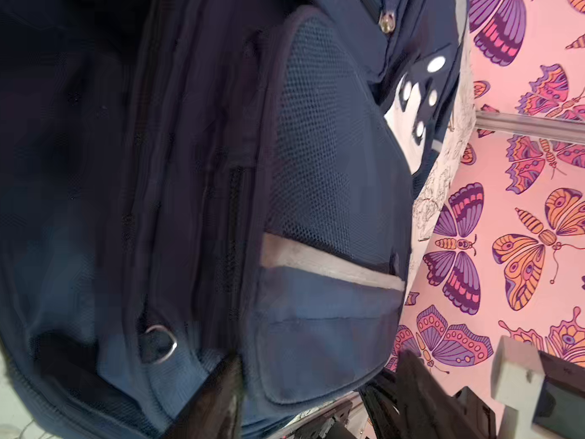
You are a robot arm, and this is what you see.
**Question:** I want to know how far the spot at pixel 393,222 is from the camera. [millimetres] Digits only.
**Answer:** 212

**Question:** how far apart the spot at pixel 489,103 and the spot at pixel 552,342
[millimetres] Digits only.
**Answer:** 554

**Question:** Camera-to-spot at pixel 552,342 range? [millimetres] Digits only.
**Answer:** 561

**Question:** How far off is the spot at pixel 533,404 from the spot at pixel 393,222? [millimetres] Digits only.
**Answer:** 128

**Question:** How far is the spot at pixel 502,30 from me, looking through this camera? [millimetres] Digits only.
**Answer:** 485

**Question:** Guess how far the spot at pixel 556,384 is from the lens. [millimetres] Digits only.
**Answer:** 144

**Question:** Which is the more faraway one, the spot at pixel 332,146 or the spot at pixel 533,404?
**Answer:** spot at pixel 533,404

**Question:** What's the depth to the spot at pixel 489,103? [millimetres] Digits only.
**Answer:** 682

